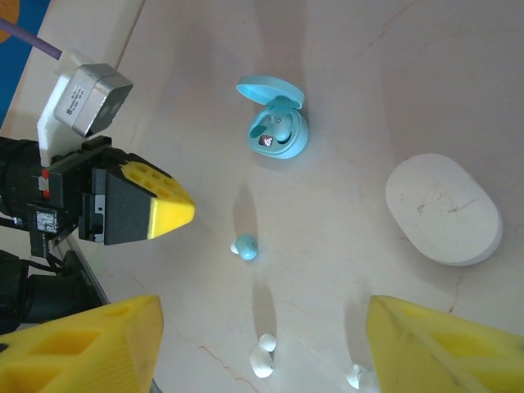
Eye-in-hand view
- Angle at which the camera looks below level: 45 deg
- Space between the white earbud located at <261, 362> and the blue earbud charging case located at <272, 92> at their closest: 136 mm
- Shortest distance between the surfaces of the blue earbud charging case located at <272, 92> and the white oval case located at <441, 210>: 84 mm
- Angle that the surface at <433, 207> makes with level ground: 3 deg
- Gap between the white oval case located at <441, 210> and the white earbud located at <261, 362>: 124 mm
